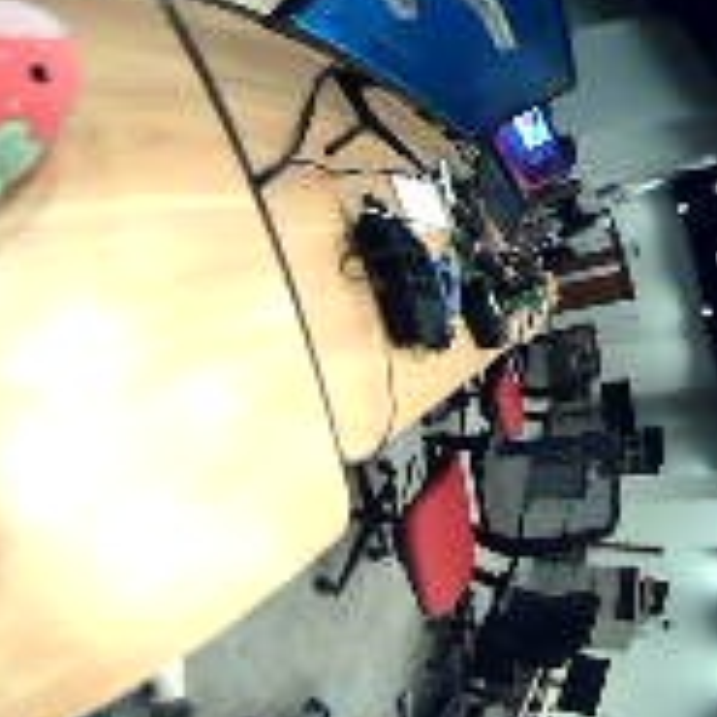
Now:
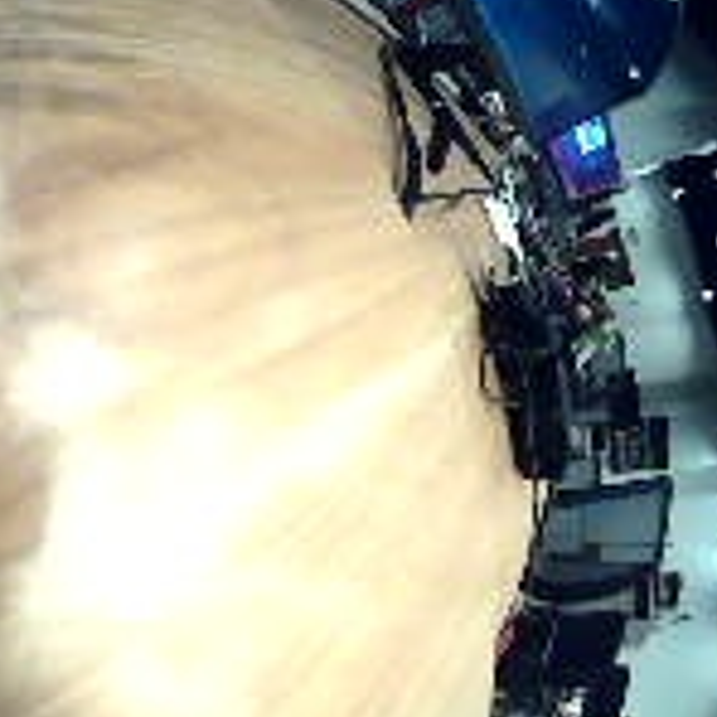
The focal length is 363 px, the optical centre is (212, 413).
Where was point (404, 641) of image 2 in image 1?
[215, 268]
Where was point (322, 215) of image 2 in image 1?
[193, 159]
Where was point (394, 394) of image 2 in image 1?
[212, 202]
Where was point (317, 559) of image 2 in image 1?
[178, 222]
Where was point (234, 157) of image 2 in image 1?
[168, 145]
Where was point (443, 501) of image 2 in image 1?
[237, 239]
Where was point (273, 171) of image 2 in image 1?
[179, 148]
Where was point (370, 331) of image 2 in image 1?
[205, 186]
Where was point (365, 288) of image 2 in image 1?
[206, 177]
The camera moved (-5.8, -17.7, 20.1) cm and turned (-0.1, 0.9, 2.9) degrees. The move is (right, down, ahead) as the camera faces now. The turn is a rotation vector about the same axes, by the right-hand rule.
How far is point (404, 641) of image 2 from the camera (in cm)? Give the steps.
Same point in image 1: (215, 268)
Lens distortion: too large to triangulate
Depth ≈ 7.9 cm
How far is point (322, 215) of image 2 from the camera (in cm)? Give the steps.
Same point in image 1: (193, 159)
Lens distortion: too large to triangulate
Depth ≈ 7.7 cm
